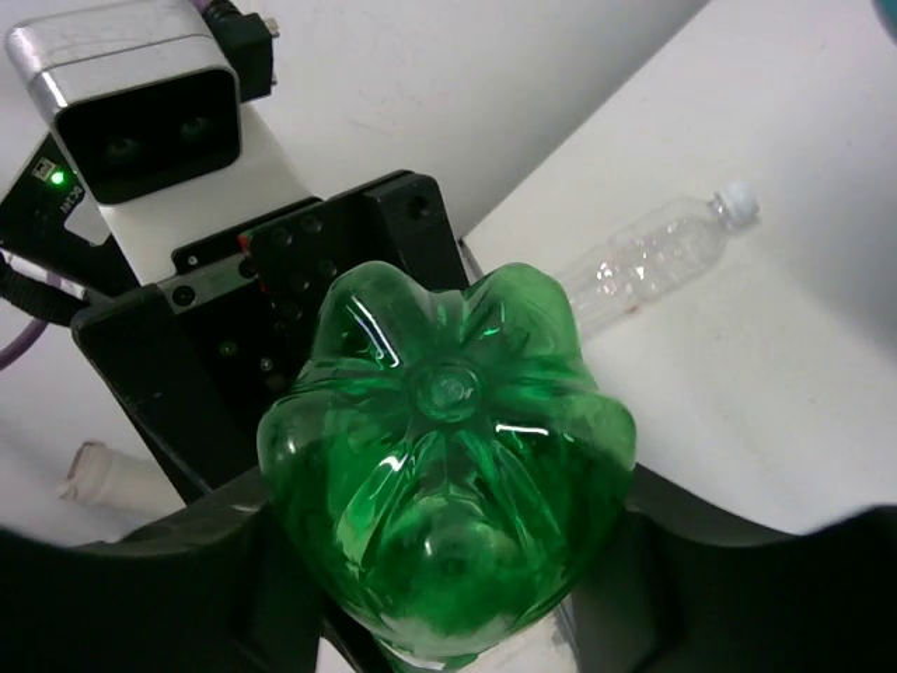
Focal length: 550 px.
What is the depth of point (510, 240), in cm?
66.8
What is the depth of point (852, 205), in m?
0.416
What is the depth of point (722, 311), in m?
0.449
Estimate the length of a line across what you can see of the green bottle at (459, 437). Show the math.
Actual span ~ 5.8 cm
Opposite edges: (288, 533), (586, 367)
Span in pixels = sqrt((586 - 288)**2 + (533 - 367)**2) = 341 px
